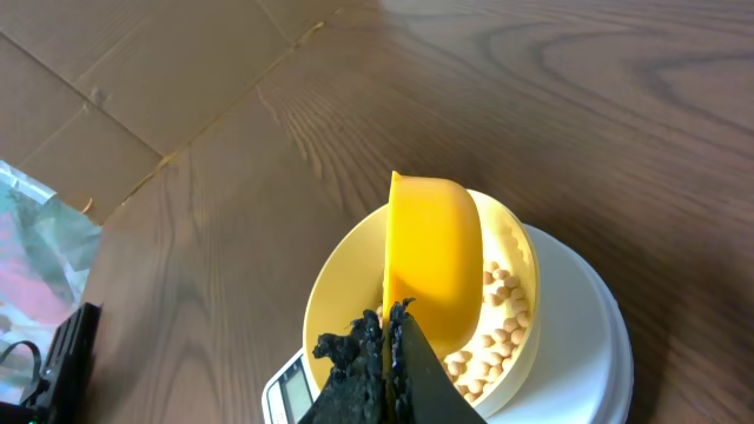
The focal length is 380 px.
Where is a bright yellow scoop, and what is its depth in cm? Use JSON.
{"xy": [432, 249], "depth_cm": 13.0}
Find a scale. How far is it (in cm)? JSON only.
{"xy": [577, 388], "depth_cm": 15.7}
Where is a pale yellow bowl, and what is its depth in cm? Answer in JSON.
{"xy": [346, 290], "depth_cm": 22.1}
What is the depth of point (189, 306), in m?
0.436
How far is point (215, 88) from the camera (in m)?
0.823
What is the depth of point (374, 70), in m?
0.550
